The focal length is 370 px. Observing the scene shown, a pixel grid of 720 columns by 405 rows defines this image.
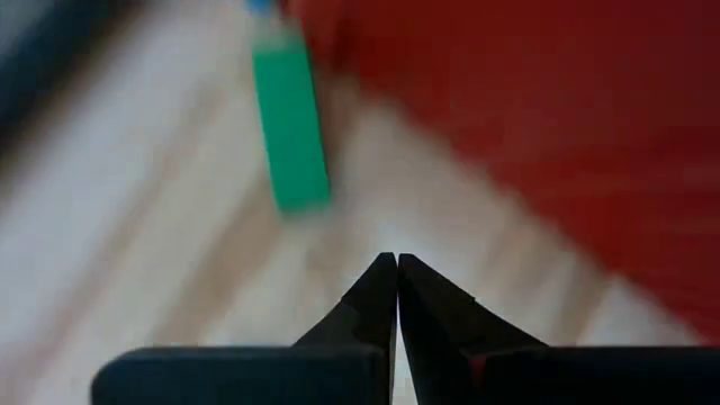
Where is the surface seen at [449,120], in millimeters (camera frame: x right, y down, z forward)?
(46, -45, 194)

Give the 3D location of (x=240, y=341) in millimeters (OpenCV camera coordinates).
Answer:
(-66, 72, 194)

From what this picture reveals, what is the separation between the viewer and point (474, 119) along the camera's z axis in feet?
0.593

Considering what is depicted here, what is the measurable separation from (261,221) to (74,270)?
0.093 metres

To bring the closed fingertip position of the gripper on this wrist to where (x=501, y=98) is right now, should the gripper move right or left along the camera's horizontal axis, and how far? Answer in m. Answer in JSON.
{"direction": "right", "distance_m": 0.049}

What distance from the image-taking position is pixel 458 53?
0.475 feet

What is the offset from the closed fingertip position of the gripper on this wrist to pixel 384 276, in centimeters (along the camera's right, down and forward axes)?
(-0.5, -0.2, -2.2)

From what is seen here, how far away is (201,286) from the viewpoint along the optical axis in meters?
0.191

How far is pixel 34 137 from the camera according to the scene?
177 mm

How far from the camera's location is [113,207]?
18.3 centimetres

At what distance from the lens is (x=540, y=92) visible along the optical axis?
0.140 m

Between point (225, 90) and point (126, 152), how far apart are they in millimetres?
59

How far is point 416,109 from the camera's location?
0.204m

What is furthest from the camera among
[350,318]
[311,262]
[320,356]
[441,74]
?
[311,262]

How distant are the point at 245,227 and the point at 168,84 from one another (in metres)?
0.085

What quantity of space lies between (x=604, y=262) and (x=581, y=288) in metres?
0.023

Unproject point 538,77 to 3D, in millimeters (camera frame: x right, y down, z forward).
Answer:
(65, -48, 134)

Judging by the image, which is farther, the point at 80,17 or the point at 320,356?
the point at 80,17

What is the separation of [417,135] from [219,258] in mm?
131

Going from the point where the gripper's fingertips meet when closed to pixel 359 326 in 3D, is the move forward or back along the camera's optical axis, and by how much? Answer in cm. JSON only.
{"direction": "back", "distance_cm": 4.6}

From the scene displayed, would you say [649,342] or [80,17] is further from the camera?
[649,342]

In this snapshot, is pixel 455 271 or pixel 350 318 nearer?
pixel 350 318

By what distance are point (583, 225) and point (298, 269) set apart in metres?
0.168

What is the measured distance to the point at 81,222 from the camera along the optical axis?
0.180 metres

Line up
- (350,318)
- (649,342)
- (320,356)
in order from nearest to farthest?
(320,356) → (350,318) → (649,342)

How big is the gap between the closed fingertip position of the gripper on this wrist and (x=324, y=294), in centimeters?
10.4

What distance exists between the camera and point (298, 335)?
20.0 centimetres
